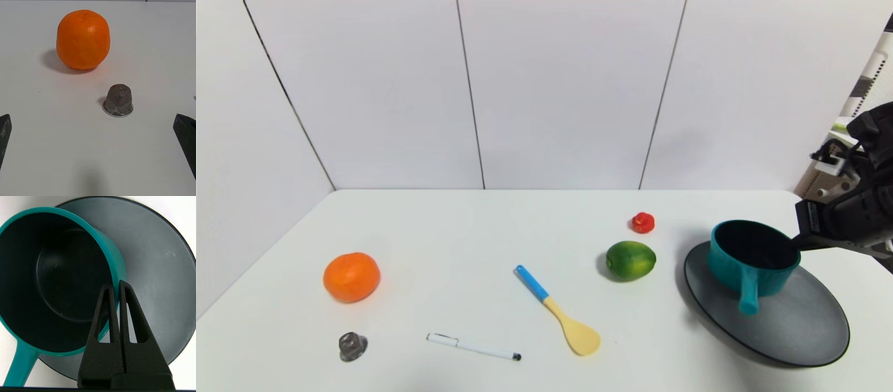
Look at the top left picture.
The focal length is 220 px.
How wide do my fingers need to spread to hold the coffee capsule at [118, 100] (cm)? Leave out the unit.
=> 3.7
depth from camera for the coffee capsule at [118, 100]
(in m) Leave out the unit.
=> 0.275
